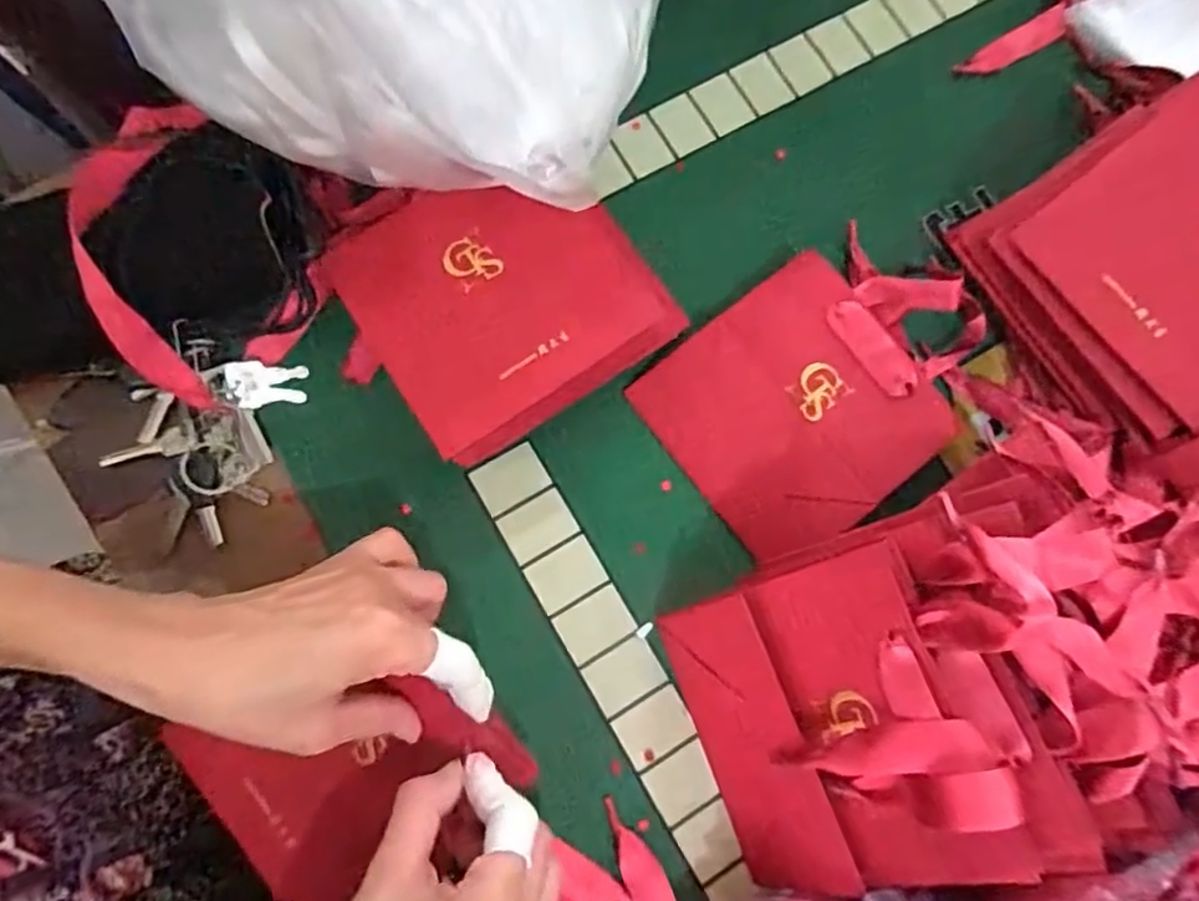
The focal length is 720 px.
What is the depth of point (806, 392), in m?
0.398
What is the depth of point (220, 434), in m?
0.388
